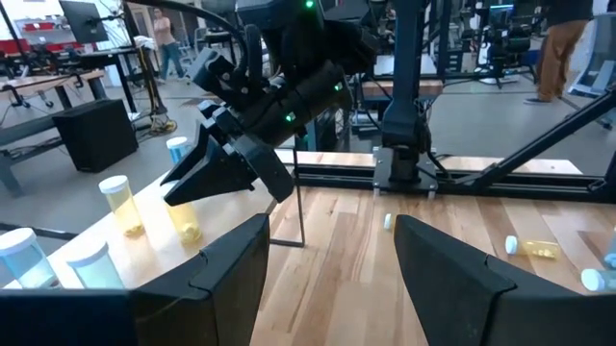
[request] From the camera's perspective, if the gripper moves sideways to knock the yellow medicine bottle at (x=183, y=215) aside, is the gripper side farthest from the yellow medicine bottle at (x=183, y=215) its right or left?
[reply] Right.
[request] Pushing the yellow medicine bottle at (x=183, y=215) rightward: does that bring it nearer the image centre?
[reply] Yes.
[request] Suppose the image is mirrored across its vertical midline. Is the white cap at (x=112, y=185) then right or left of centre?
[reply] Right.
